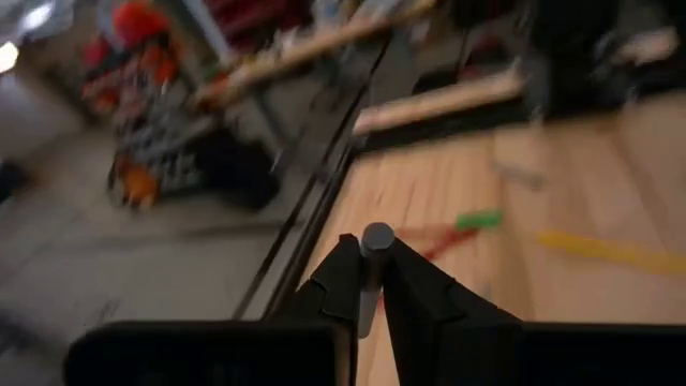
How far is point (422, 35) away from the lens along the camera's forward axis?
124.87 inches

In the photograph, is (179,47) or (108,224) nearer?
(179,47)

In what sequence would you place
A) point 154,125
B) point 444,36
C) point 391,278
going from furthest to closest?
point 444,36 > point 154,125 > point 391,278

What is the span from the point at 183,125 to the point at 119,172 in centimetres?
123.2

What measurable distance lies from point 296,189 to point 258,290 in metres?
0.857

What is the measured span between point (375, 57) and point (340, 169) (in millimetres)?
3478

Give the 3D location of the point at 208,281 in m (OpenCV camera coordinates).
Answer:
(-0.811, 0.507, 2.053)

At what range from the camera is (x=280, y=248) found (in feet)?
6.599

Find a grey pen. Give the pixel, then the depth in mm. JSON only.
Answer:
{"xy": [373, 257], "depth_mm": 90}

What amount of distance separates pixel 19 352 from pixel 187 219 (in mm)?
1318

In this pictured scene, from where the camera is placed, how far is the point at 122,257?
2.737 metres

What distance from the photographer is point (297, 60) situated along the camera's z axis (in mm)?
2098

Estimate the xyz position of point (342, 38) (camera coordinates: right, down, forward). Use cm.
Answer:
(-1.5, -90.6, 198.3)

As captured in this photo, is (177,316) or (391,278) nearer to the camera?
(391,278)

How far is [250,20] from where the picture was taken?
4.110 metres

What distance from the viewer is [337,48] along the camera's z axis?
10.134 ft

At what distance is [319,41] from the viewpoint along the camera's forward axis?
6.807ft

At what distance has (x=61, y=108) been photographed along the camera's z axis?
4477 millimetres
